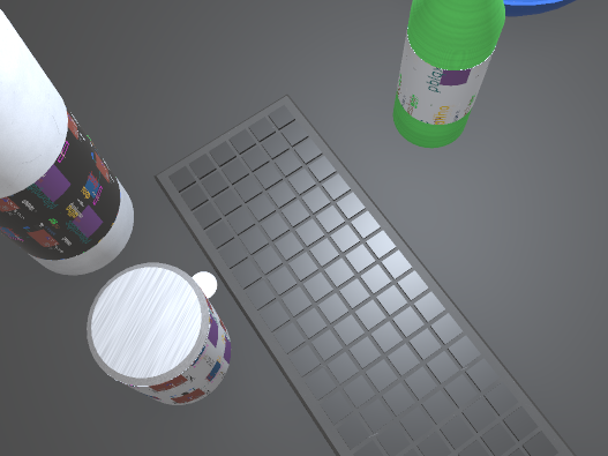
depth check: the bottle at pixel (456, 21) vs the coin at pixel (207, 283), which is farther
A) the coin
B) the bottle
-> A) the coin
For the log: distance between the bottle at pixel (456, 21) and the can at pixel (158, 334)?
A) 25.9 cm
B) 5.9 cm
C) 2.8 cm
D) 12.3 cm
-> A) 25.9 cm
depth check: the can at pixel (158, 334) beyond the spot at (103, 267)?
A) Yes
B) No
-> B) No
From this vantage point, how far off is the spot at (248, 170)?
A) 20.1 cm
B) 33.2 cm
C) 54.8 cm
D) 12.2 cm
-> C) 54.8 cm
